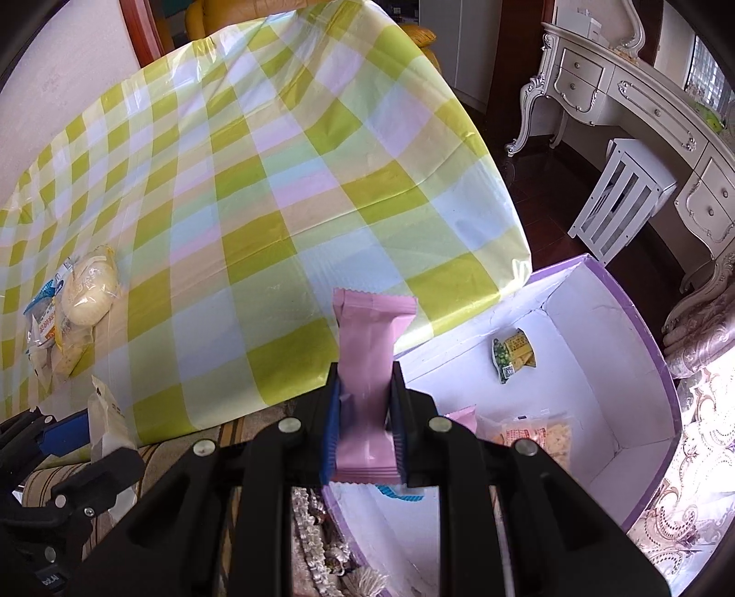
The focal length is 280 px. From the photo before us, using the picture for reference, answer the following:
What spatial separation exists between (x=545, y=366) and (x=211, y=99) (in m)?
0.634

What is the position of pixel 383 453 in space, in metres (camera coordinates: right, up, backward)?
(0.007, -0.061, -0.103)

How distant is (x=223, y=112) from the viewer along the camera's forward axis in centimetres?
31.7

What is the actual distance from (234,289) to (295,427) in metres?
0.145

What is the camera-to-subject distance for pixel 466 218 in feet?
0.672

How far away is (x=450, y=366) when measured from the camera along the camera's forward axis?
29.4cm

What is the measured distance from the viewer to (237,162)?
0.885 ft

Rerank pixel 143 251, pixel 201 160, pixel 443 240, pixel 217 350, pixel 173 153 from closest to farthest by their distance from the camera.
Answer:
pixel 217 350
pixel 443 240
pixel 143 251
pixel 201 160
pixel 173 153

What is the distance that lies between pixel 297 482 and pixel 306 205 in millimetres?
210

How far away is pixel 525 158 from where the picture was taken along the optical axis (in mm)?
1226

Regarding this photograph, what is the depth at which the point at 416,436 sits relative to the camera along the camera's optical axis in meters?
0.076

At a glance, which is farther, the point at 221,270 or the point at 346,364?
the point at 221,270

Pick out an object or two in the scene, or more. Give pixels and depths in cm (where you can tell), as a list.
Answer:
- white dresser [643, 101]
- white slatted stool [620, 198]
- green packet [512, 354]: 27.4 cm
- pink snack packet [370, 363]: 10.8 cm
- purple-rimmed white box [653, 368]
- cracker packet [538, 436]

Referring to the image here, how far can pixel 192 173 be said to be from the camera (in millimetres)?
275

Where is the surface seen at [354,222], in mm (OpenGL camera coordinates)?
(-9, 62, -212)

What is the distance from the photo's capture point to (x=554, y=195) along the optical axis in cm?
108.4

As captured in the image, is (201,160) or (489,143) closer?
(201,160)

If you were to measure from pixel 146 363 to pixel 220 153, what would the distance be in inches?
10.22
